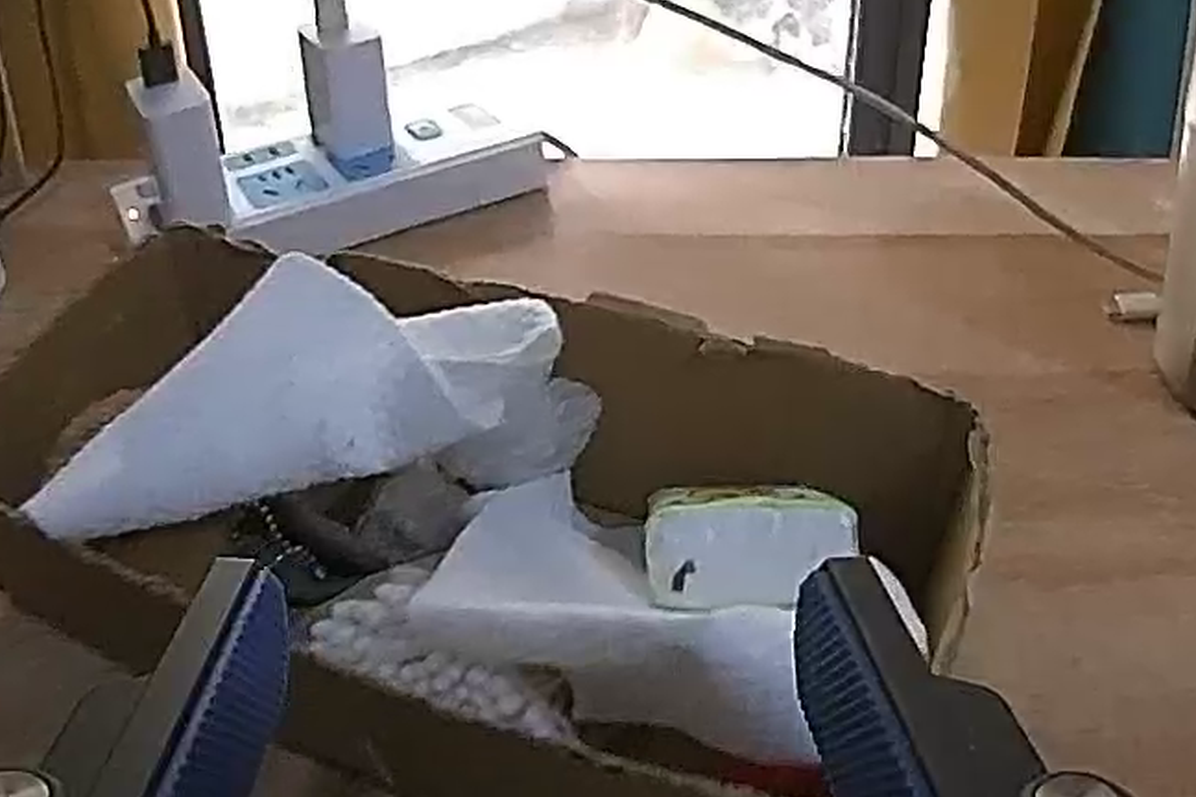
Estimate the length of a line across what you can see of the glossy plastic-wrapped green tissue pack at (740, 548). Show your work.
Actual size ≈ 4.8 cm
Edges: (643, 551), (859, 546)
Size in the image = √((859 − 643)² + (551 − 546)²) = 216 px
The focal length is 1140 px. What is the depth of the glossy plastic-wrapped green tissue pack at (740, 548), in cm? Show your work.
Distance from the camera = focal length × actual size ÷ size in the image = 1140 × 4.8 ÷ 216 = 25.3 cm
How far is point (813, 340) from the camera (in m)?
0.42
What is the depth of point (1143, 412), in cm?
36.3
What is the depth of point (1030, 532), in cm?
32.3
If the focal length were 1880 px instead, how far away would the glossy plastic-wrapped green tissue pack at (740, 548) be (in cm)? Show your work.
Distance from the camera = focal length × actual size ÷ size in the image = 1880 × 4.8 ÷ 216 = 41.8 cm
